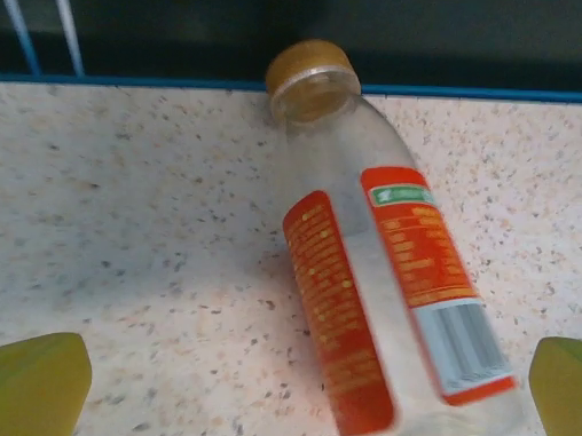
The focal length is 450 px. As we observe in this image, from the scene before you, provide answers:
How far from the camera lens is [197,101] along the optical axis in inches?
8.20

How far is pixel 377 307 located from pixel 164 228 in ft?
0.310

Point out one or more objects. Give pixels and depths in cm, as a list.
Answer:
- blue strip (509, 95): 27.5 cm

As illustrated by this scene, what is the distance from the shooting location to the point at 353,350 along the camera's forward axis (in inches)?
5.19

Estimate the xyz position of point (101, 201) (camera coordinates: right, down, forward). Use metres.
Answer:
(-0.076, -0.007, 0.180)

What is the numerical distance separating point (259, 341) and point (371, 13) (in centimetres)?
15.6

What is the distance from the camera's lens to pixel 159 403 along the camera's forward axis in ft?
0.524

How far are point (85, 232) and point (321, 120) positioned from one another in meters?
0.101

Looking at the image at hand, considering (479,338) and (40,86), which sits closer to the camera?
(479,338)

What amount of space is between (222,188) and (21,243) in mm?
79

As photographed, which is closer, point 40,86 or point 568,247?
point 40,86

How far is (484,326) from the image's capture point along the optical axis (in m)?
0.132

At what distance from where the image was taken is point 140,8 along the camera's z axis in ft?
0.599

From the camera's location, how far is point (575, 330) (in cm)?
21.4

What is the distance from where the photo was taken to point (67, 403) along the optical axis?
3.54 inches

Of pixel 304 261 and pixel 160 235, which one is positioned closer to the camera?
pixel 304 261

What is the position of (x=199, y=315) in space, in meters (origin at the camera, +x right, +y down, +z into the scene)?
(-0.035, 0.037, 0.174)

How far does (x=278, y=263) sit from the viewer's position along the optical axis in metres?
0.190
